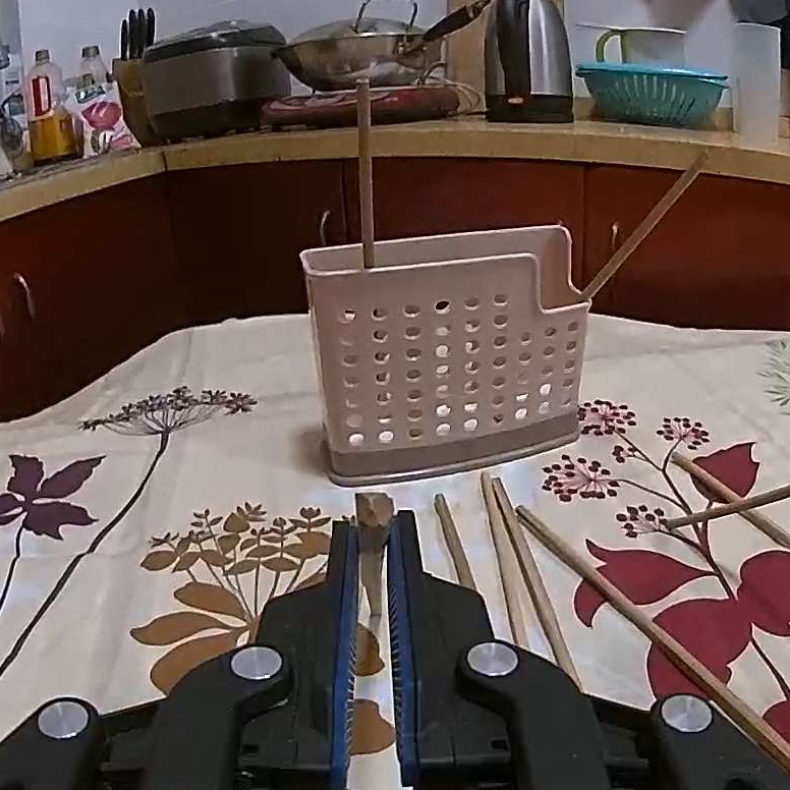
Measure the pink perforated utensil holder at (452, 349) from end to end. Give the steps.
True span ≈ 15.9 cm
Edges: (439, 237), (469, 469)
Span in the image = √((469 − 439)² + (469 − 237)²) = 234 px
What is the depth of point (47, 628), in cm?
29.7
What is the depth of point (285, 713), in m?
0.070
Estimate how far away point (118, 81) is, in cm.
123.4
